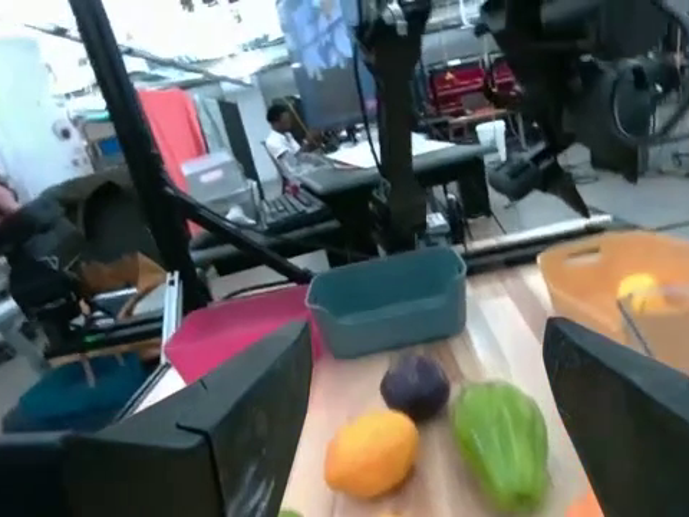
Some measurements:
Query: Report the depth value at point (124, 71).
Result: 68.8 cm
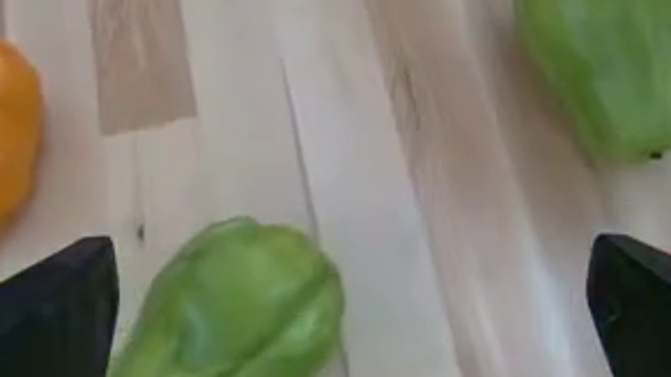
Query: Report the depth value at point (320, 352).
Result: 26.7 cm
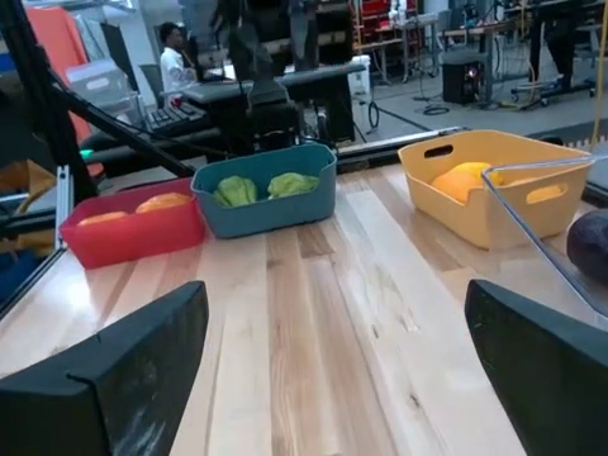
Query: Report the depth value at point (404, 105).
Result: 518.7 cm
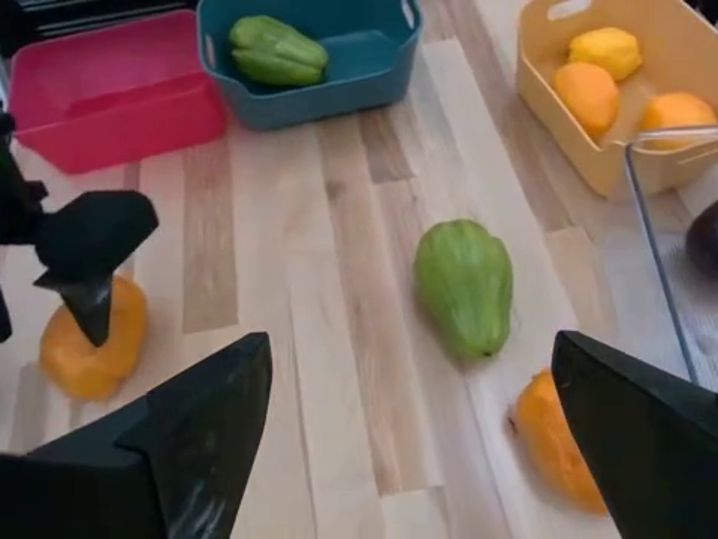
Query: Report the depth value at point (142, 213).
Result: 27.9 cm
